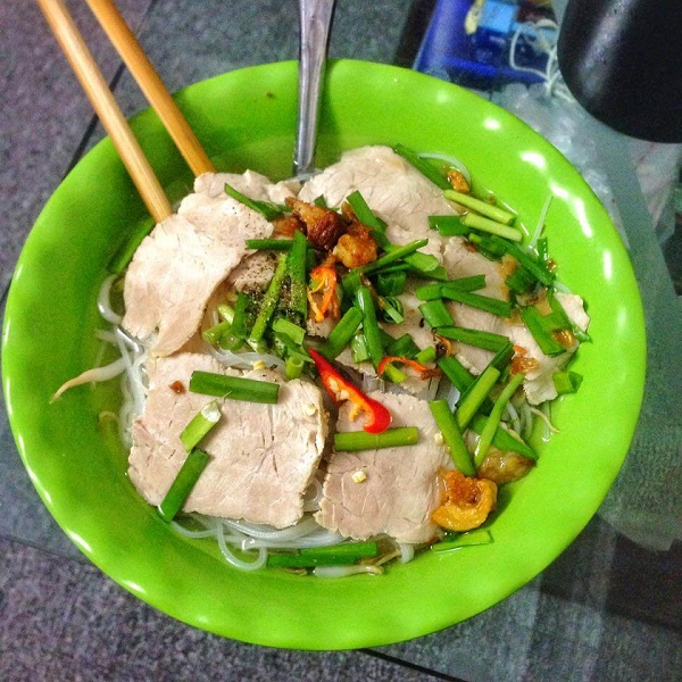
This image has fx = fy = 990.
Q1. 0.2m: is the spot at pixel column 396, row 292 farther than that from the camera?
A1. yes

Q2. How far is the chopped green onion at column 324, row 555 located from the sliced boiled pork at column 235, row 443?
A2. Looks like 0.045m.

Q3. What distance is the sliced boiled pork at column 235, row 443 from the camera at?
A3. Approximately 0.310m.

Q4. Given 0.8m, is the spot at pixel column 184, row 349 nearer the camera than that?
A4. yes

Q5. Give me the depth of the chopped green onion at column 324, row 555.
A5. Its depth is about 0.313m.

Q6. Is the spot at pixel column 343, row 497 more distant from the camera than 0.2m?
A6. yes

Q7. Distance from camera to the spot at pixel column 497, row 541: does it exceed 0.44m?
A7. no

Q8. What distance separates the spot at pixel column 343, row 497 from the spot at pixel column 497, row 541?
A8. Best guess: 0.049m.

